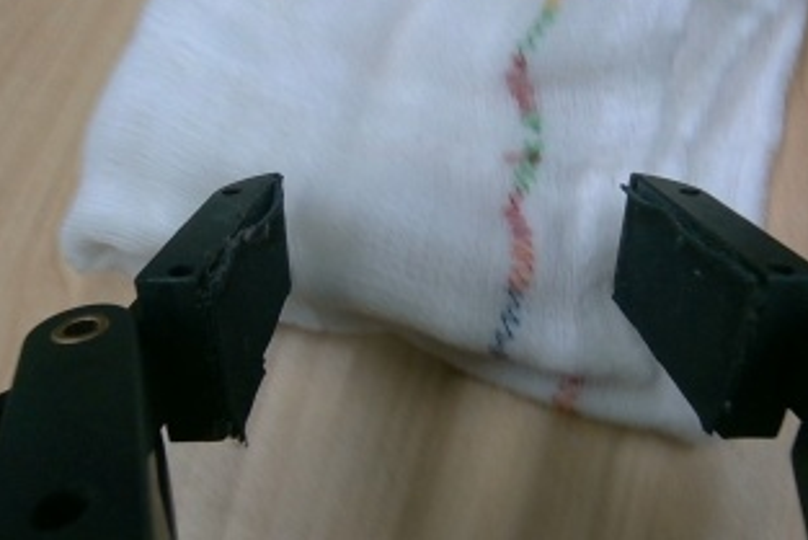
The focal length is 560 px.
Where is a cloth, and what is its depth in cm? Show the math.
Location: (450, 68)
Opposite edges: (147, 5), (764, 185)
Apparent size = sqrt((764 - 147)**2 + (185 - 5)**2) = 643 px
Real size ~ 15.3 cm
Depth = focal length * real size / apparent size = 560 * 15.3 / 643 = 13.3 cm
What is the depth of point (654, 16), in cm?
11.4
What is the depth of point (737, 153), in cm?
12.7
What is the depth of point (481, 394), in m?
0.117
